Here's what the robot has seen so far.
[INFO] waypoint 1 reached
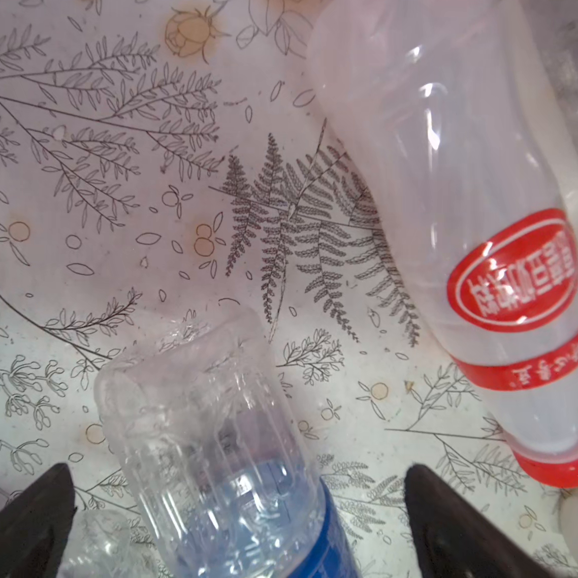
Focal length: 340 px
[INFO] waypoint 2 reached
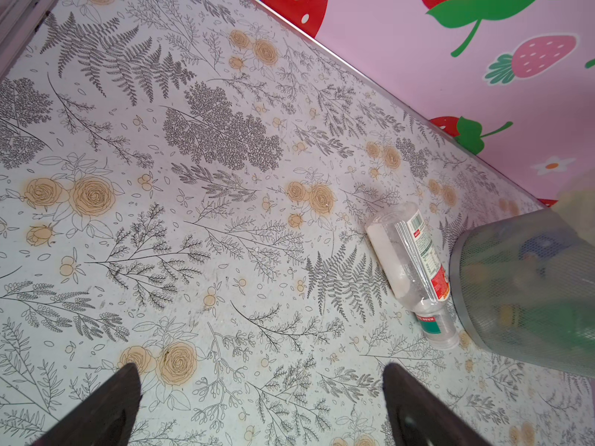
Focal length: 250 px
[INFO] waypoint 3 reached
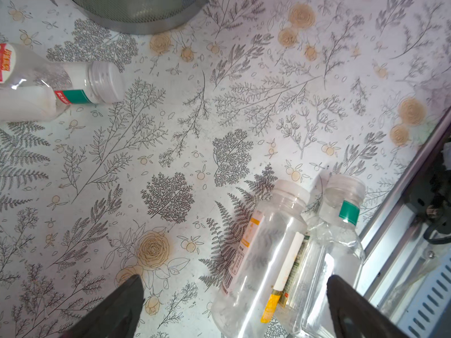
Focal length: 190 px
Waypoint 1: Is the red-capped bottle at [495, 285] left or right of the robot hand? right
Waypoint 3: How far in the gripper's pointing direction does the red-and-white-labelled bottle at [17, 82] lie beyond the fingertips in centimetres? 14.2
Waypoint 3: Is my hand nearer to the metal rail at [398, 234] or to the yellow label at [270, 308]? yellow label
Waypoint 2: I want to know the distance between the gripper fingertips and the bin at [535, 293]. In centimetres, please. 43.5
